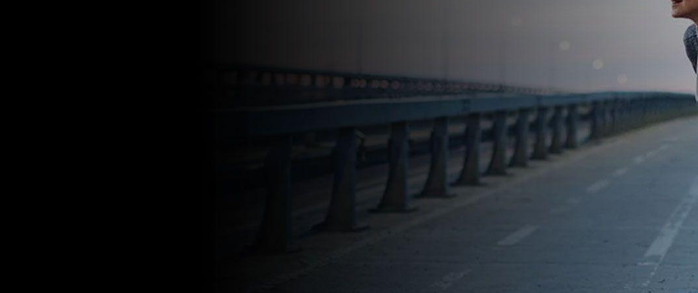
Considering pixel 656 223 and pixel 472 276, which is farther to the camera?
pixel 656 223

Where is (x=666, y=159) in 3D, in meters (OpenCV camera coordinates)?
(4.57, 0.19, 22.96)

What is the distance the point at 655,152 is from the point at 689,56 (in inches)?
793

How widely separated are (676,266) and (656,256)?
0.58 metres

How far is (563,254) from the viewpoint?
10219 millimetres

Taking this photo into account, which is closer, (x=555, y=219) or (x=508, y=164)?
(x=555, y=219)

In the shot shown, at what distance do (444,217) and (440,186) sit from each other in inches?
99.5

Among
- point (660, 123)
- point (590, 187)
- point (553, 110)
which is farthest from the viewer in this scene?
point (660, 123)

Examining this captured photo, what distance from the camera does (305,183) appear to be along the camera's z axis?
18.0 m

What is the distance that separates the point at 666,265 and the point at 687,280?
2.44 ft

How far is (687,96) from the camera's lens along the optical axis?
7964 centimetres

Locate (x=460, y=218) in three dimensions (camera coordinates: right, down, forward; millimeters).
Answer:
(916, 595, 13124)

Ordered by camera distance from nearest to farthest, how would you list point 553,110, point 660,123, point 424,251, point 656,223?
point 424,251
point 656,223
point 553,110
point 660,123

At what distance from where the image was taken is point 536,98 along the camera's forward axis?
23285 millimetres

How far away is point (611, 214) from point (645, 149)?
13979 mm

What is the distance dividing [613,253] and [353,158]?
257 cm

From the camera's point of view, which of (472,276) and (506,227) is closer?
(472,276)

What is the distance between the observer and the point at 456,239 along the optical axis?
1137 cm

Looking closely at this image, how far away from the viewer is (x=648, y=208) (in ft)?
45.9

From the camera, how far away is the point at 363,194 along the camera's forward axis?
16.4 meters

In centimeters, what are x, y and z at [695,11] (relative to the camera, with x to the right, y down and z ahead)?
(118, -46, 542)

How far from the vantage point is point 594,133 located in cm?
3049

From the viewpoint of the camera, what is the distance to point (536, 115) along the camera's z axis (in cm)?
2436
